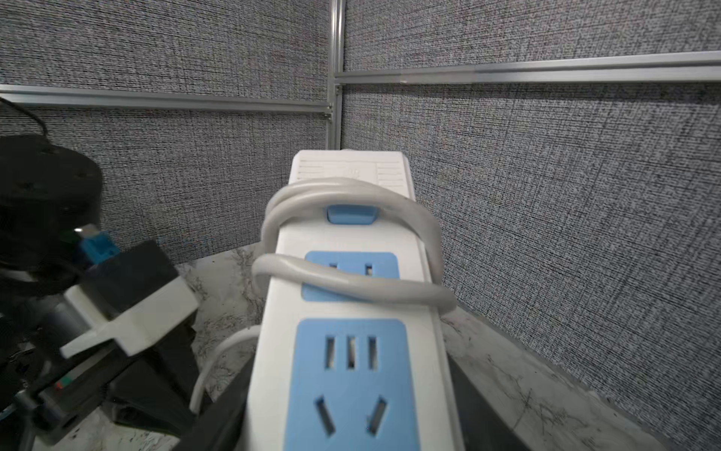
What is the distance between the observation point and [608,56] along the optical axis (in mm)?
376

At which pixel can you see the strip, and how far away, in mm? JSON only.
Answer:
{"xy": [351, 351], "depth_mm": 75}

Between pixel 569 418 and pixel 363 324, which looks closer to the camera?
pixel 363 324

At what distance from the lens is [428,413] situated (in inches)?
2.55

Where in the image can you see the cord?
(351, 289)

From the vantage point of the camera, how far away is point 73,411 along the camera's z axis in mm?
141

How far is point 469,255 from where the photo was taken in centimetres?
57.5

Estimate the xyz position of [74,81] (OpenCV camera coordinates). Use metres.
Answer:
(-0.583, -0.269, 0.526)

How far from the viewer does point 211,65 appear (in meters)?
0.656

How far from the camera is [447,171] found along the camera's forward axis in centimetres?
60.1

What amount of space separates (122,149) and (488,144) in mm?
844

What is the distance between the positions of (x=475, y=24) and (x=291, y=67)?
51.4 cm

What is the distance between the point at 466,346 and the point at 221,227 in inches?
29.39

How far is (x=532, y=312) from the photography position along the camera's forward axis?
481 millimetres

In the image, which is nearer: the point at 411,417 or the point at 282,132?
the point at 411,417

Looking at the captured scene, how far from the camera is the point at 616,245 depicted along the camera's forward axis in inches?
14.93

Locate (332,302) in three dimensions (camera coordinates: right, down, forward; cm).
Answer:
(-0.6, 2.5, 8.2)

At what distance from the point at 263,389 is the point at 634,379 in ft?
1.878

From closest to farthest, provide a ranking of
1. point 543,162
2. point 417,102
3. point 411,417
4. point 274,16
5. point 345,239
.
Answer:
point 411,417, point 345,239, point 543,162, point 417,102, point 274,16
